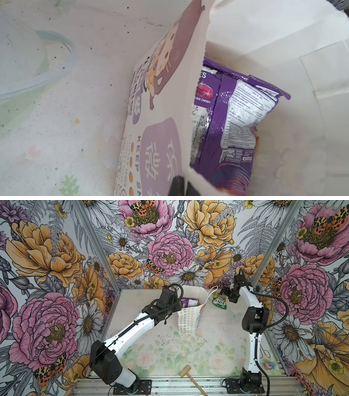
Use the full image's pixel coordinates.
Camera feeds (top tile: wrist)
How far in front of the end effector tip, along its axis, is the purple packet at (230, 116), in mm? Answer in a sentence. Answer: Only counting the approach direction, the purple packet at (230, 116) is forward of the fingertip plane by 89mm.
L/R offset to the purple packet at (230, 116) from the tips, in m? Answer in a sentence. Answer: Lining my fingers up with the purple packet at (230, 116) takes a sideways move of 0.042m to the right.
